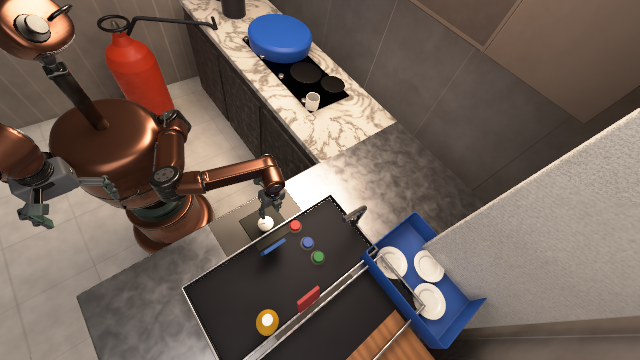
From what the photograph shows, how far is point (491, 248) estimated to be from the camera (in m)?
0.995

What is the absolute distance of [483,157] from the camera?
5.751ft

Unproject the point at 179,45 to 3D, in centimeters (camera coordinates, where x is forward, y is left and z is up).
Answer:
(255.2, 134.6, 128.9)

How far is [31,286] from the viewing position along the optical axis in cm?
170.0

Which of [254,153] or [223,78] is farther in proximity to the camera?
[254,153]

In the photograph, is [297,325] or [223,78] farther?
[223,78]

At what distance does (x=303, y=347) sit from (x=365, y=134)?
1.179 m

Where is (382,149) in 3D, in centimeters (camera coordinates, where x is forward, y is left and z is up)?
(162.1, -38.0, 18.6)

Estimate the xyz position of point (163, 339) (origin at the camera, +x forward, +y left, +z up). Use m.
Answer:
(0.966, 0.568, -0.578)

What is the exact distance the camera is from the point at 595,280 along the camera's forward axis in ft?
2.502

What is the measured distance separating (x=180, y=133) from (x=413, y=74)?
5.115 feet

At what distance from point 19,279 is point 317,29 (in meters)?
2.868

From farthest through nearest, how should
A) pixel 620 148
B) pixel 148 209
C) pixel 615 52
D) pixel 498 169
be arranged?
pixel 498 169 → pixel 148 209 → pixel 615 52 → pixel 620 148

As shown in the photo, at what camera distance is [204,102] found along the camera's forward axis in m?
2.734

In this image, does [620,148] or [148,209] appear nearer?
[620,148]

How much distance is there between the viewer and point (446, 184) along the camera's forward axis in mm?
1562

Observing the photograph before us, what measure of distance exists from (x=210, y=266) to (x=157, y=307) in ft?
0.741

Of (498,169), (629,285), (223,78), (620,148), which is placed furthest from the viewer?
(223,78)

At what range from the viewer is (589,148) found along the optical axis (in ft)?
2.093

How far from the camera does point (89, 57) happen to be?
218.2 cm

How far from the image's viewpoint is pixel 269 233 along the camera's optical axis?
119.7 cm

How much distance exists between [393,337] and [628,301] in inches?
27.81

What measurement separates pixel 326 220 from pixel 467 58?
1.252 m
